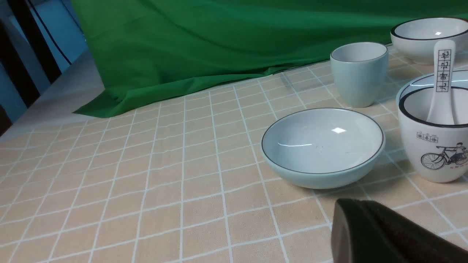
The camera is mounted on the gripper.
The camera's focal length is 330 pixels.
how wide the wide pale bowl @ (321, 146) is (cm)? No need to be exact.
12
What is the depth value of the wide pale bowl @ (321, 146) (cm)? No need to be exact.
40
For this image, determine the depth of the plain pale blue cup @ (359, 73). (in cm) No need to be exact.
43
